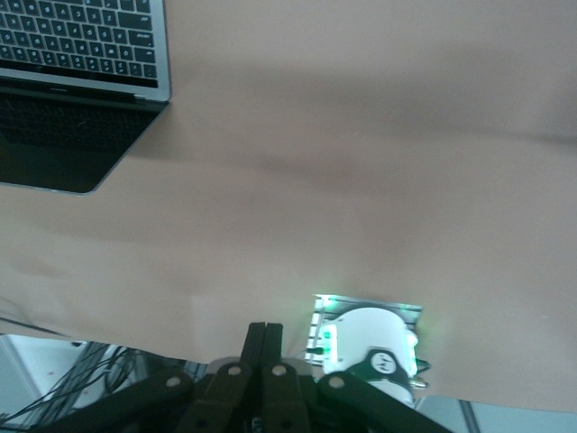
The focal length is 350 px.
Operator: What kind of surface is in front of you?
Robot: A plain, pale beige tabletop
Operator: How far away from the viewer does the laptop at (82, 54) sit? Answer in centimeters. A rough figure will do.
Robot: 44
Operator: Who's farther from the camera here, the surface at (500, 78) or the surface at (197, 220)?
Robot: surface at (197, 220)
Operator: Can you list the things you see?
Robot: I can see an open laptop, a white device with greenish glowing lights, some dark cables, metal framing and my own black gripper.
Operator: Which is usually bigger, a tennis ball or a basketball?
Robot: A basketball
Operator: Looking at this photo, what's the depth of the surface at (492, 101)? Answer in centimeters. A rough figure will do.
Robot: 44
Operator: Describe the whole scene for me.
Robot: I'm looking at a mostly bare, pale surface with an open laptop in the upper left corner. Near the bottom, a white device with a round dark logo and glowing green lights sits by the edge, next to my black gripper. Cables and metal framing show in the lower left.
